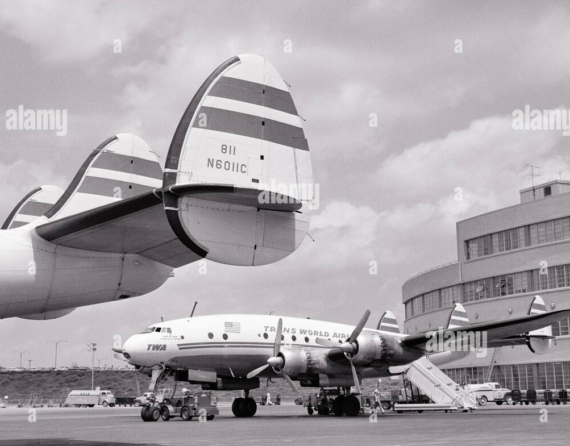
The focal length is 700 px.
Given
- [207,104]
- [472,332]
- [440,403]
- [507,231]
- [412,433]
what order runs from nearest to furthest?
[207,104], [412,433], [472,332], [440,403], [507,231]

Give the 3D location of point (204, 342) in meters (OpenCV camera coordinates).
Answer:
(-4.07, 6.06, 35.38)

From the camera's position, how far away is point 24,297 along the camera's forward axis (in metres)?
11.9

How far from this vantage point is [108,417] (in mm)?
39210

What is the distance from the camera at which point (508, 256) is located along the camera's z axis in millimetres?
71890

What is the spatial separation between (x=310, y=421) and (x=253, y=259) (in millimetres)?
21923

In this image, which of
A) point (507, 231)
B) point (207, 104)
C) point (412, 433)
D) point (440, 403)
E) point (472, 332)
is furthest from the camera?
point (507, 231)

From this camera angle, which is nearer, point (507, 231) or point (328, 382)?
point (328, 382)

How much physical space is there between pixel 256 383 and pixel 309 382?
10.5 feet

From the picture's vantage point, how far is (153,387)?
108 feet

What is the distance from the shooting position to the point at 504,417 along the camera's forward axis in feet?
105

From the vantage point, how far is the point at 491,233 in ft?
244

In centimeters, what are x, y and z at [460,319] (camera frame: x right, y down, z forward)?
(1367, 755, 5436)

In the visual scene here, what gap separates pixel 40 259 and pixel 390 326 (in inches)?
1542

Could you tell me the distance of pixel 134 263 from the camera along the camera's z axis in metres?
12.3

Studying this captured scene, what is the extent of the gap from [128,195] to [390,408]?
141 ft

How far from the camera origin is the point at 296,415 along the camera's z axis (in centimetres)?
4015

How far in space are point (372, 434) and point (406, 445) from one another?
4.42 m

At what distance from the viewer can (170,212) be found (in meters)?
9.75

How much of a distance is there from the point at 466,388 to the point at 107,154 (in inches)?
2203

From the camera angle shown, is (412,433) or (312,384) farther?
(312,384)

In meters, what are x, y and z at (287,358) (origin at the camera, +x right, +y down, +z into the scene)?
(0.11, 6.83, 35.21)

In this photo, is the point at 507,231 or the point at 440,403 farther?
the point at 507,231
